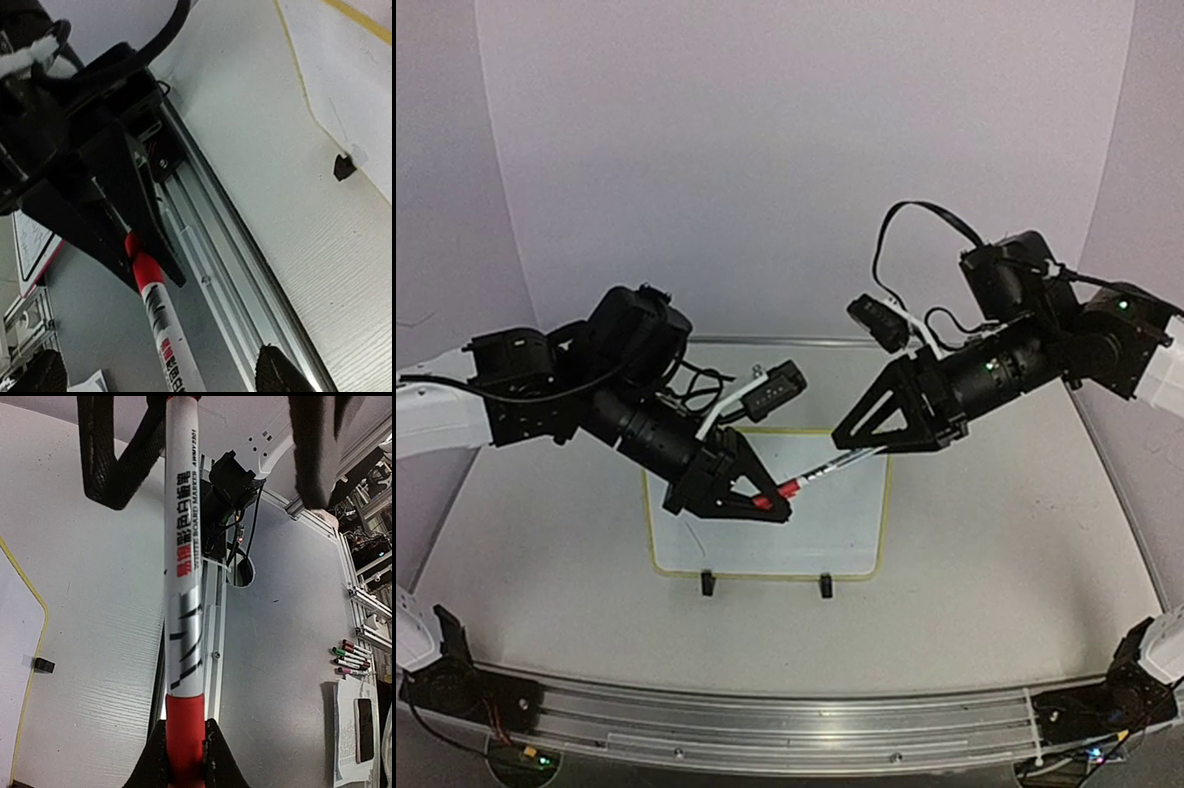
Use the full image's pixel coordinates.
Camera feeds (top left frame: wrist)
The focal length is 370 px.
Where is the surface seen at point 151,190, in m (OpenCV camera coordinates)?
(-0.023, -0.003, 0.190)

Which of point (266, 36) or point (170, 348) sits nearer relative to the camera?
point (170, 348)

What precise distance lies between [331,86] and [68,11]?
1.652 ft

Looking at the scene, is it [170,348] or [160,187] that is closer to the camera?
[170,348]

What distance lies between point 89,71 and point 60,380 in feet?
0.39

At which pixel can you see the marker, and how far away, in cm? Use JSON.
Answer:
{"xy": [171, 356], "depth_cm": 11.2}

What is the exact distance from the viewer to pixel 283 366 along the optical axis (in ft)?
0.28

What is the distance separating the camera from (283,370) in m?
0.09

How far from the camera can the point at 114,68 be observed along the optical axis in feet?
0.48

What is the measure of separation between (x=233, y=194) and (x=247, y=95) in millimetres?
145

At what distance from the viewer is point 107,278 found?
2.148ft

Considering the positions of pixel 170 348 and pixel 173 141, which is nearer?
pixel 170 348

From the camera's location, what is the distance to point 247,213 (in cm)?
48.4

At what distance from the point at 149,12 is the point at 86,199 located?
1.934 feet

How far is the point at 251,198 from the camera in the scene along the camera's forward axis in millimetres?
485

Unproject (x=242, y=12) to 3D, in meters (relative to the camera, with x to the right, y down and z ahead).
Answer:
(0.082, -0.299, 0.555)

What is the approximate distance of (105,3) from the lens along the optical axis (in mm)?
597

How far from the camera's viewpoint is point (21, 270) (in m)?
0.85
